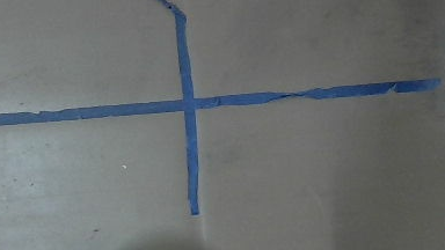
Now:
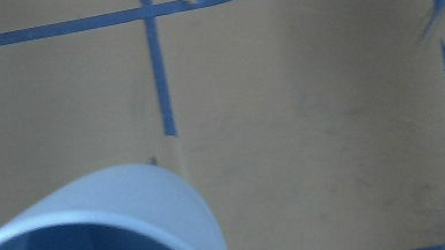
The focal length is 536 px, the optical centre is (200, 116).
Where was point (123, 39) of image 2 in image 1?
out of view
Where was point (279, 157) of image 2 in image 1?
out of view
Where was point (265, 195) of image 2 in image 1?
[261, 14]
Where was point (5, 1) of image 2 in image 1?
out of view
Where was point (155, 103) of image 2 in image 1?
out of view
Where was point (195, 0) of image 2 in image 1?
out of view
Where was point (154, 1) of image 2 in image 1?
out of view
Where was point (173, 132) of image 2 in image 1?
out of view
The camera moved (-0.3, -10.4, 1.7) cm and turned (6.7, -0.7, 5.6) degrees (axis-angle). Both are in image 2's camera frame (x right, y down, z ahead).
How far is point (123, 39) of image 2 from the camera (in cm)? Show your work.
Same point in image 1: out of view, so can't triangulate
Depth: about 43.8 cm
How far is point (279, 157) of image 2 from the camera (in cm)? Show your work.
Same point in image 1: out of view, so can't triangulate
Depth: about 44.2 cm
